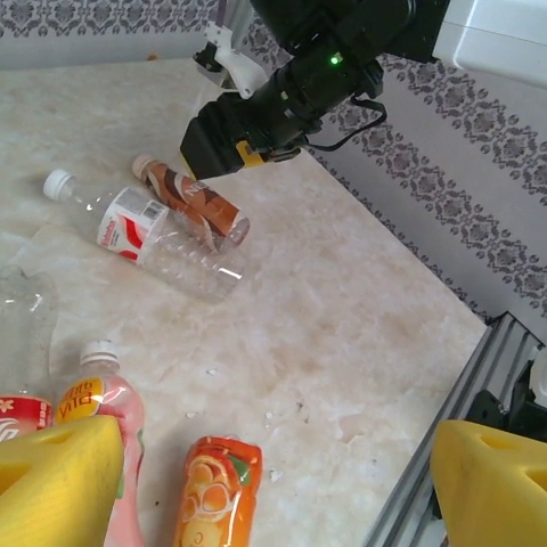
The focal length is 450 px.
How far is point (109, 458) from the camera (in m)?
0.088
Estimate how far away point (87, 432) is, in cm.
8.1
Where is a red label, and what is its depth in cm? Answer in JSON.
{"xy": [1, 422], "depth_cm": 29.6}
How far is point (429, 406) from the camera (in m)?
0.562
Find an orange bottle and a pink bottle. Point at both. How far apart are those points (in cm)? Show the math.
Orange bottle: at (219, 490), depth ≈ 33.4 cm
Pink bottle: at (112, 399), depth ≈ 33.3 cm
Difference across the image ≈ 10.5 cm
Depth difference = 33.4 − 33.3 = 0.1 cm
Total distance = √(difference across the image² + depth difference²) = √(10.5² + 0.1²) = 10.5 cm
